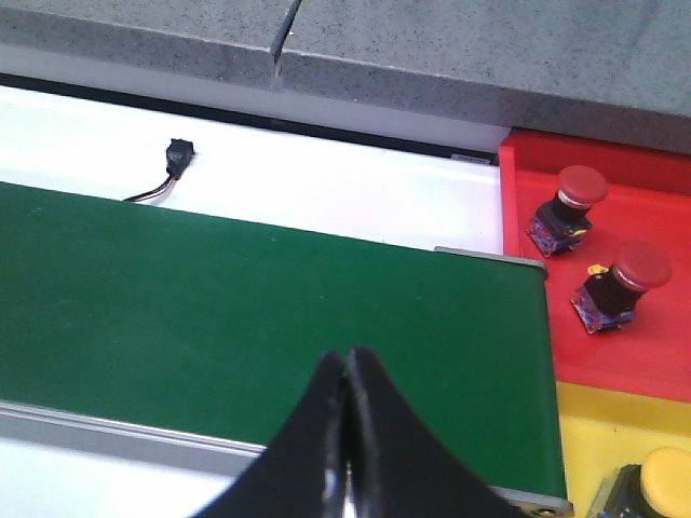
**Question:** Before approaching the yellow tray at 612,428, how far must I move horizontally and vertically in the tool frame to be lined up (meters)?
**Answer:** 0.181 meters right / 0.175 meters down

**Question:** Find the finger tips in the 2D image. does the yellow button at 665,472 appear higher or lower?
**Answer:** Lower

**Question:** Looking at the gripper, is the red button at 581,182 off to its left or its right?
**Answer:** Right

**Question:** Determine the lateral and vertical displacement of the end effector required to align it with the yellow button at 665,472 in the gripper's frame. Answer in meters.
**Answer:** 0.164 meters right / 0.137 meters down

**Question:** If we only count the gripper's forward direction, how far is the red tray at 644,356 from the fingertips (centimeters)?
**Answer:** 25.1 centimeters

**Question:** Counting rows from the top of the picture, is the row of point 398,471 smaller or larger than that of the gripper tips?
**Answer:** Larger

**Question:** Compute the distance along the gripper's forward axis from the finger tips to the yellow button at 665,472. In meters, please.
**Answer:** 0.123 meters

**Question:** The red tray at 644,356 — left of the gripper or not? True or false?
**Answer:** False

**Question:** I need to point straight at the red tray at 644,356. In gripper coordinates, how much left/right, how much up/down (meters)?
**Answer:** 0.221 meters right / 0.147 meters down

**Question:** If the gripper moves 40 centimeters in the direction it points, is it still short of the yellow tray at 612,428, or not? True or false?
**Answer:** False

